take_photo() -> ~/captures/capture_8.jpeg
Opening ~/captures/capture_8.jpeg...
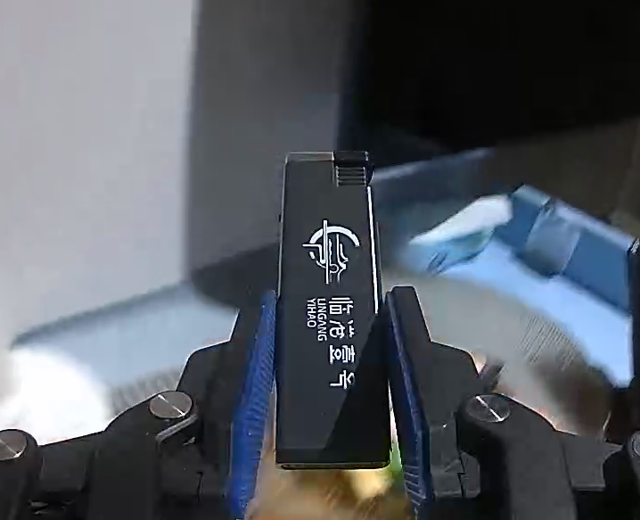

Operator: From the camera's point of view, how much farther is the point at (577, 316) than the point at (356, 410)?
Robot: 46.9 cm
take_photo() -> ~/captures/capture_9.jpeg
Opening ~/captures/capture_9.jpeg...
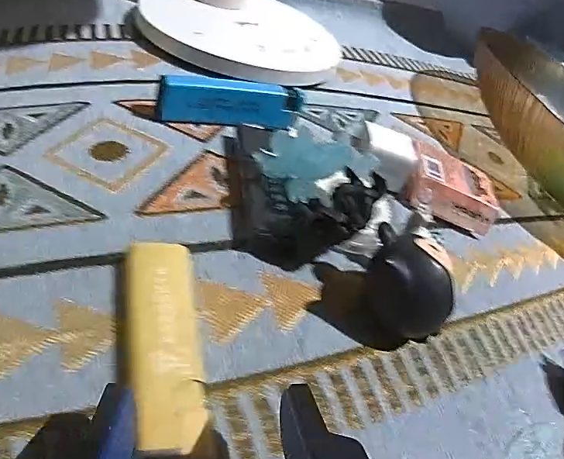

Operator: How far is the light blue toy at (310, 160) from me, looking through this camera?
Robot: 20.4 cm
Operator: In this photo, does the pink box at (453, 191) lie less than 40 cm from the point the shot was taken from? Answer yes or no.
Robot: yes
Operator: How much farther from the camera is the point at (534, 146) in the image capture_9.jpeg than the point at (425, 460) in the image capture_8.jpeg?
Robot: 22.8 cm
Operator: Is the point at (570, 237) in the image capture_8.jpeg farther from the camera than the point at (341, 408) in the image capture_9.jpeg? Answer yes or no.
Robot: yes
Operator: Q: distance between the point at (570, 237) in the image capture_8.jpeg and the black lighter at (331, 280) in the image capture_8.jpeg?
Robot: 56.8 cm
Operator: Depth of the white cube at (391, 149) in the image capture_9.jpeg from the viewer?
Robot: 24.4 cm
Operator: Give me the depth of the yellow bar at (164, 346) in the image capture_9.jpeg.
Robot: 13.8 cm
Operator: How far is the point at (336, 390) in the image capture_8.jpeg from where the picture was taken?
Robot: 11.5 cm
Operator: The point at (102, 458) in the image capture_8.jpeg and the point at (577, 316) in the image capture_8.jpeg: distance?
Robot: 60.4 cm
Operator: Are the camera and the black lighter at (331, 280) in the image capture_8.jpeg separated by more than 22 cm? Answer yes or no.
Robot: no
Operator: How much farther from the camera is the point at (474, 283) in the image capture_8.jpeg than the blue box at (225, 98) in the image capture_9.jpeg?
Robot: 24.6 cm
